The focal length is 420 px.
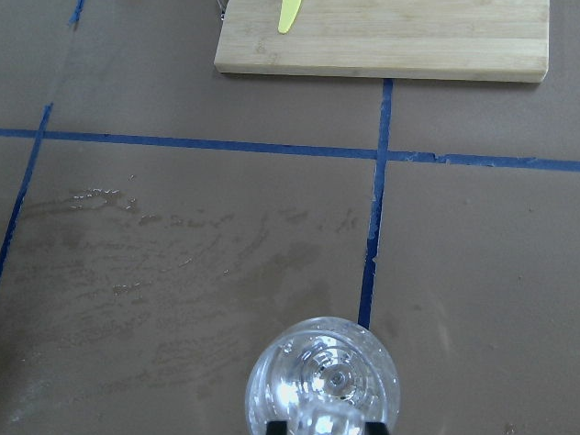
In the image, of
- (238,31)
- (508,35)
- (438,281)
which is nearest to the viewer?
(438,281)

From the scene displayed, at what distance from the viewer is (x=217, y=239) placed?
0.43 meters

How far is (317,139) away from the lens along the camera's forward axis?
0.43 meters

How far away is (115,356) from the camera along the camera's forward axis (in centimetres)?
41.5

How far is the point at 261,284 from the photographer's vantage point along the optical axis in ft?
1.33

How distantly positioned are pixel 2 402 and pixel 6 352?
0.05 metres

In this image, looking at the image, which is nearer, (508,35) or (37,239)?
(508,35)

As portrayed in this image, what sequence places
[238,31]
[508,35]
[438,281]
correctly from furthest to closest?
[238,31] > [508,35] > [438,281]

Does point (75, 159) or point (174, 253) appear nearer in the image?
point (174, 253)

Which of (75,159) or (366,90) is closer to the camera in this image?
(366,90)

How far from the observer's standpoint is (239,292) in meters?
0.41

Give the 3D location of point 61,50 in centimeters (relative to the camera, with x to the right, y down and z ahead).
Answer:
(-28.8, -21.2, 53.5)

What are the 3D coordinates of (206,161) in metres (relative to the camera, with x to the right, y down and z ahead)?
(-0.089, -0.059, 0.452)

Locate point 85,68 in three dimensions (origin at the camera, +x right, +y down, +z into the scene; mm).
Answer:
(-250, -183, 519)

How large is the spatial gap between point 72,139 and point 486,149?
0.45 metres

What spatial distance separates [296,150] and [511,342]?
26.0 centimetres

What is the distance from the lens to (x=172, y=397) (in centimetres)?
39.4

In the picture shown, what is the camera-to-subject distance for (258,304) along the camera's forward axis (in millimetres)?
401

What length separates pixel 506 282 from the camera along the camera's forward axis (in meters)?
0.36

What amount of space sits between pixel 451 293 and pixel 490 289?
0.107ft

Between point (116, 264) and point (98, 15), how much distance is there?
0.33m

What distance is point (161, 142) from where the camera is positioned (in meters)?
0.47

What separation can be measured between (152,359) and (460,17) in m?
0.45
